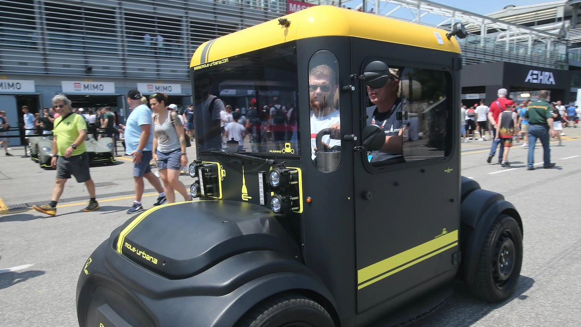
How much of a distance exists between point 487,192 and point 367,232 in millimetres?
1592

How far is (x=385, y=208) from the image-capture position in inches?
94.0

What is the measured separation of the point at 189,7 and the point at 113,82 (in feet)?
18.5

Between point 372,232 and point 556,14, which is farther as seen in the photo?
point 556,14

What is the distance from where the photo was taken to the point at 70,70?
1900cm

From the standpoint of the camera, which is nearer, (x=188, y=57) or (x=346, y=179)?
(x=346, y=179)

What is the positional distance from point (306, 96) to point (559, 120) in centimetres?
1910

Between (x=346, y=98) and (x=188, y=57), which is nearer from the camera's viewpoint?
(x=346, y=98)

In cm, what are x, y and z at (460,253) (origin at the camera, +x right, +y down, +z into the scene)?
(131, 69, 308)

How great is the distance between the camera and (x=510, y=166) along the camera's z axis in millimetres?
10742

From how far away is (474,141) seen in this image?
1947 centimetres

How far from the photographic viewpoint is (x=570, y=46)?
50188 mm

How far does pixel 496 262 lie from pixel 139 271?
8.56 ft

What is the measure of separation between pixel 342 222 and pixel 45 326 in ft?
8.18

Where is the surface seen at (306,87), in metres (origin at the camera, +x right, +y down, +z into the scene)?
(0.08, -0.40, 2.11)

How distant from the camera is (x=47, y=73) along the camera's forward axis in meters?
18.4

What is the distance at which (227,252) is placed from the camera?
1915mm

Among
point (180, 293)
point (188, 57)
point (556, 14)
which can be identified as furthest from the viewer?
point (556, 14)

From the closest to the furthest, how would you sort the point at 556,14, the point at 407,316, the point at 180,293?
the point at 180,293
the point at 407,316
the point at 556,14

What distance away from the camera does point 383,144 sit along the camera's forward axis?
7.06 ft

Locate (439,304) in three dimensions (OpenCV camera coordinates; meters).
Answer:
(1.04, 0.98, 2.80)

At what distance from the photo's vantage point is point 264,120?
98.9 inches

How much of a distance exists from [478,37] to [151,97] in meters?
28.9
